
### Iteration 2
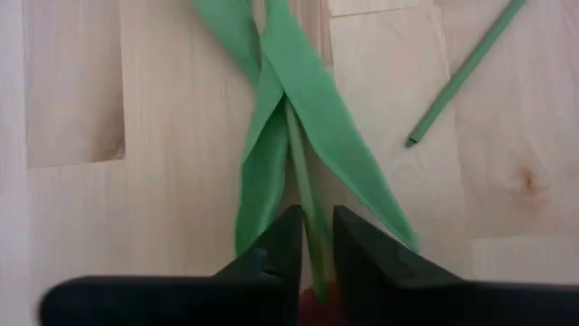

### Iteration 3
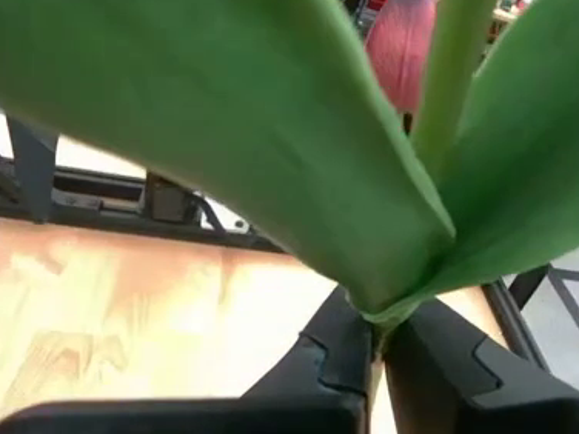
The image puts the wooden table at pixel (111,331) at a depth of 41.9 cm.

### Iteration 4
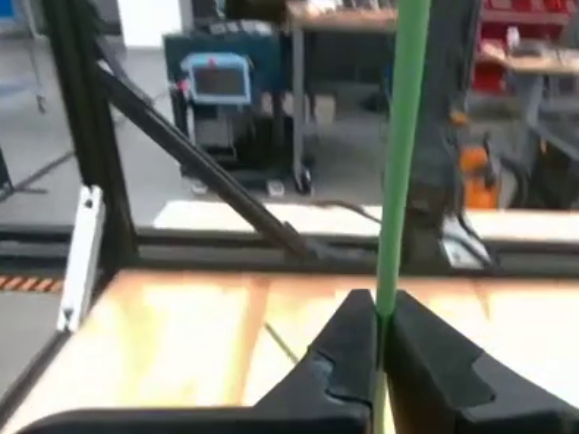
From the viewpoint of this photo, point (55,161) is 314.8 cm away.

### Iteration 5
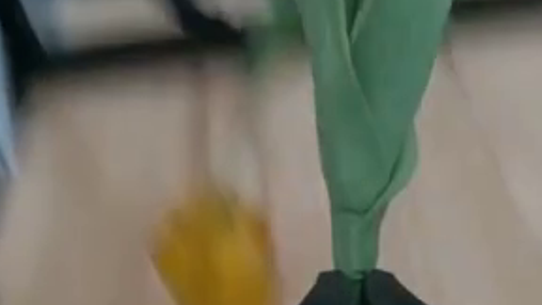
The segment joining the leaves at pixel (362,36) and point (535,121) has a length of 44.1 cm.

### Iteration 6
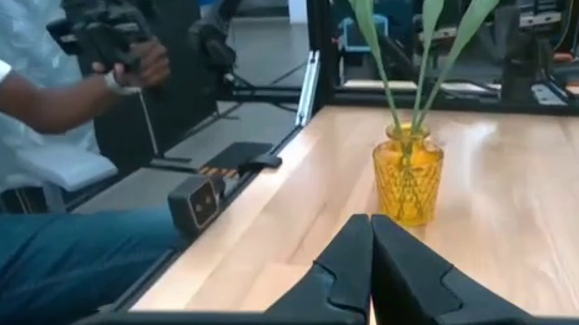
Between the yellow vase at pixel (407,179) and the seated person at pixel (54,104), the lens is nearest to the yellow vase.
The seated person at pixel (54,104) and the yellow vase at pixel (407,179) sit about 66.8 cm from each other.
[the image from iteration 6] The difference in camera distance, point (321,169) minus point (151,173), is -198.2 cm.
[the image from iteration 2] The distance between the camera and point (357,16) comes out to 12.1 cm.

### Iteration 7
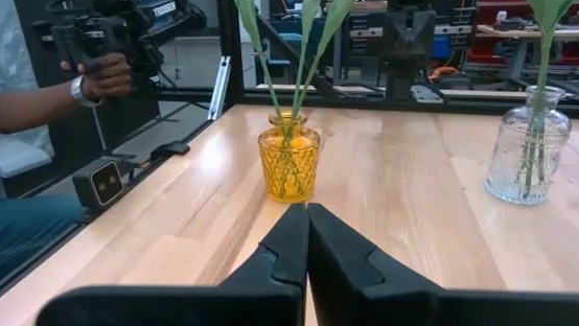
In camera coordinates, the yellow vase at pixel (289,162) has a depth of 38.4 cm.
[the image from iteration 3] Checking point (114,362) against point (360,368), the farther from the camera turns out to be point (114,362).
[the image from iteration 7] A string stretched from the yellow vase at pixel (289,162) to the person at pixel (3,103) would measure 63.6 cm.
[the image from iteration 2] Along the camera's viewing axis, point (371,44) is 12.0 cm out.
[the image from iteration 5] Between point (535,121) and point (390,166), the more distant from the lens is point (535,121).
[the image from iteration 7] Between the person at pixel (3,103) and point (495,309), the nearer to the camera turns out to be point (495,309).
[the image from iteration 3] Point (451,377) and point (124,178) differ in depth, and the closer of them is point (451,377).
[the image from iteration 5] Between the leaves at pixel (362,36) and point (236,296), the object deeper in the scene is point (236,296).
